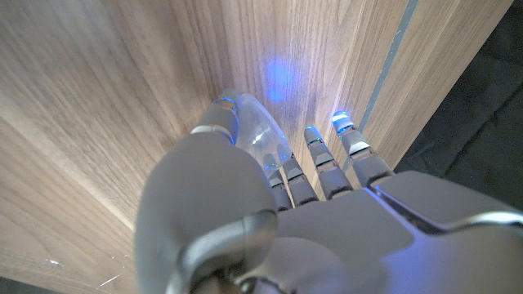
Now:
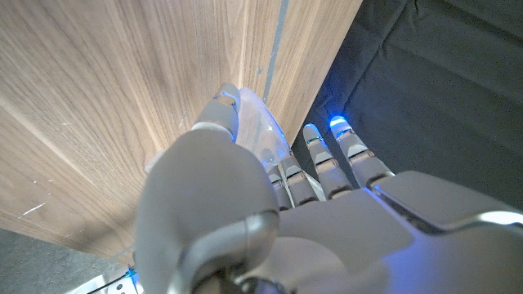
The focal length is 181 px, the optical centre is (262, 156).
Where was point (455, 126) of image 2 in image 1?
out of view
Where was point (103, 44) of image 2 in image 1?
[189, 125]
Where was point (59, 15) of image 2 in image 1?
[152, 104]
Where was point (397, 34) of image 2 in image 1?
out of view
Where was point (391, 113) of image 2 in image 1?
out of view
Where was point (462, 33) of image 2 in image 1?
out of view
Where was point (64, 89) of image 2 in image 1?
[148, 173]
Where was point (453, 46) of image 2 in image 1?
out of view
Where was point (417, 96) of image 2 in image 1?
out of view
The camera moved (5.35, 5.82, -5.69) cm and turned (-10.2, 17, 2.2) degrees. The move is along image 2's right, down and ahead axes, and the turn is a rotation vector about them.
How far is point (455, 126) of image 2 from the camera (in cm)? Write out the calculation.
In image 1: out of view, so can't triangulate
Depth ≈ 48.9 cm
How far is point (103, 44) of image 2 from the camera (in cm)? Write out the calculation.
In image 1: (189, 125)
Lens distortion: small, but non-square pixels can throw off triangulation
Depth ≈ 18.9 cm
